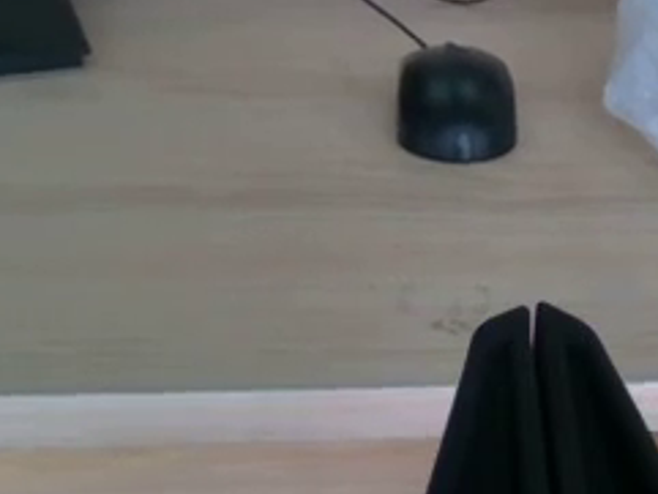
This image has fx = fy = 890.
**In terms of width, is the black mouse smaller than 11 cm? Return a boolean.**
True

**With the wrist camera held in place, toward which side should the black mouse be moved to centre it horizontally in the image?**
Left.

